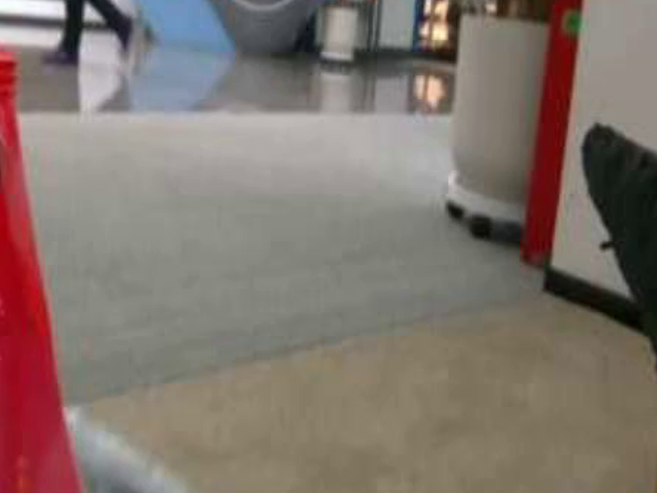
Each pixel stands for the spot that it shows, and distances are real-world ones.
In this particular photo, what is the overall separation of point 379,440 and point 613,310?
2.491 feet

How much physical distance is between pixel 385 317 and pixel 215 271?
1.232 ft

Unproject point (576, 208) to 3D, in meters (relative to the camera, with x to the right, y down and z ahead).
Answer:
(0.537, -0.068, 1.642)

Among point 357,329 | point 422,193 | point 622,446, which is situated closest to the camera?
point 622,446

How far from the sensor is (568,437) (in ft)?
3.677

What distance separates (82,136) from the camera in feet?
8.657

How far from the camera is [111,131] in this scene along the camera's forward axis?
9.272ft

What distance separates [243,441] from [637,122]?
3.236 ft

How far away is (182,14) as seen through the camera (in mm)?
5561

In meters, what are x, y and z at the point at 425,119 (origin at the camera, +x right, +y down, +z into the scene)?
(0.537, -0.549, 4.110)

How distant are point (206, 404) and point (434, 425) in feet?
1.104

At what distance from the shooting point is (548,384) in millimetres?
1276

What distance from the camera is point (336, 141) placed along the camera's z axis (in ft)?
10.634

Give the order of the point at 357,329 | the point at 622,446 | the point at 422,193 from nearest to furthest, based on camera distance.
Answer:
the point at 622,446 → the point at 357,329 → the point at 422,193

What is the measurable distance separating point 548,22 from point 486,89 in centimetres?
20.5

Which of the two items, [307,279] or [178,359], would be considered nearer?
[178,359]

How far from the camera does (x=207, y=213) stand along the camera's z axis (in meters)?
1.939

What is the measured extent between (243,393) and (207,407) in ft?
0.223

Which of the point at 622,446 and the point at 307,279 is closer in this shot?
the point at 622,446

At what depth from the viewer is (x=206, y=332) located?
1.272 meters

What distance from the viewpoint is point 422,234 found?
202.4 centimetres

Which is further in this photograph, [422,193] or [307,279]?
[422,193]

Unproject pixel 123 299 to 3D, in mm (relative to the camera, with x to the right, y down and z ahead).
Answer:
(-399, 77, 1356)
